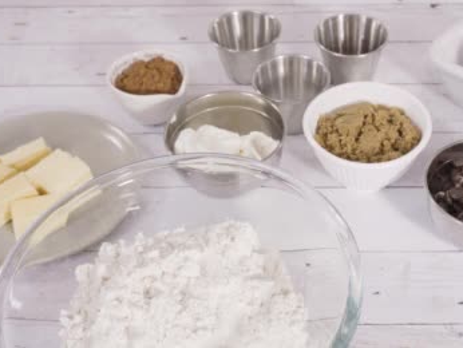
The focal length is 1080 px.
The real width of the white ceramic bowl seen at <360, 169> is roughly 89 mm.
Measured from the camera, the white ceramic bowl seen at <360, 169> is 733 mm away.
